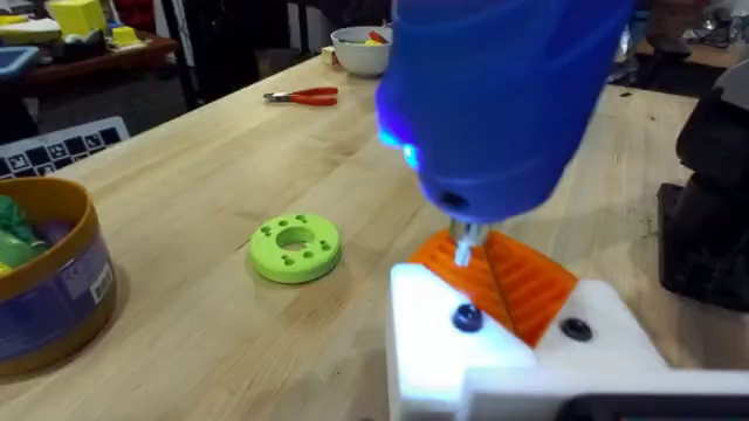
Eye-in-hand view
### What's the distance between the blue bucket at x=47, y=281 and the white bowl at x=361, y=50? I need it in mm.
664 mm.

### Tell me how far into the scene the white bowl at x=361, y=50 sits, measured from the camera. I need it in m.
0.812 m.

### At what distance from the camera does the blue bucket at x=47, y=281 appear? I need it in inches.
11.4 in.

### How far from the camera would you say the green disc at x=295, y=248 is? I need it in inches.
17.1 in.

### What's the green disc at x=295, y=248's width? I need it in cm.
9.0 cm.

